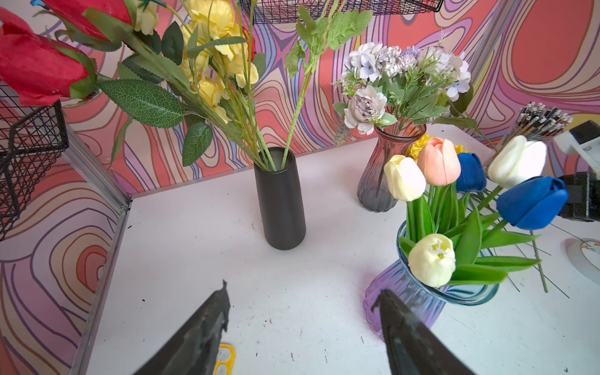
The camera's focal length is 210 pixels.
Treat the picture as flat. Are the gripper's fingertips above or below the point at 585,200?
below
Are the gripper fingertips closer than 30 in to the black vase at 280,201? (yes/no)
yes
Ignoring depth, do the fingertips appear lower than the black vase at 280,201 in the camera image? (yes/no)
yes
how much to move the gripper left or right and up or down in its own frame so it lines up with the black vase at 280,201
1.4 in to the left and 4.0 in down
